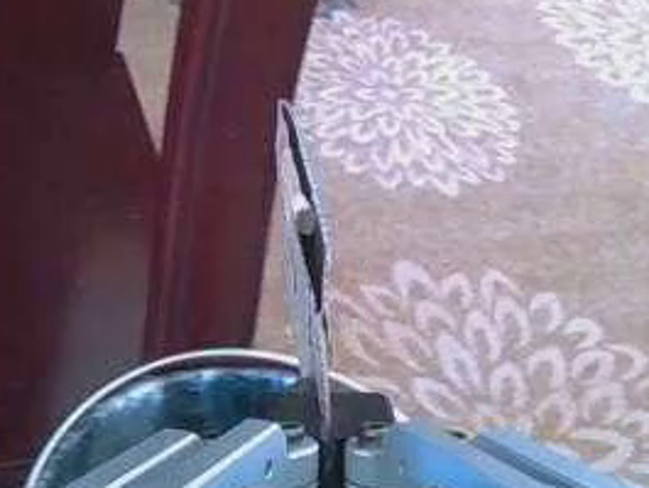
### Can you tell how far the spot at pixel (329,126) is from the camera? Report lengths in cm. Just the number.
105.8

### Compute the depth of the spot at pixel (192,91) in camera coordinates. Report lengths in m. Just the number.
0.516

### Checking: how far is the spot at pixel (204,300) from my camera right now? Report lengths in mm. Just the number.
628

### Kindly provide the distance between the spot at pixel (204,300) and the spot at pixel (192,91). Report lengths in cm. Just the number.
16.4

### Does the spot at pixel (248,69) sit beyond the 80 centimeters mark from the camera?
No.

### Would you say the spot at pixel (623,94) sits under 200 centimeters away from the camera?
Yes.

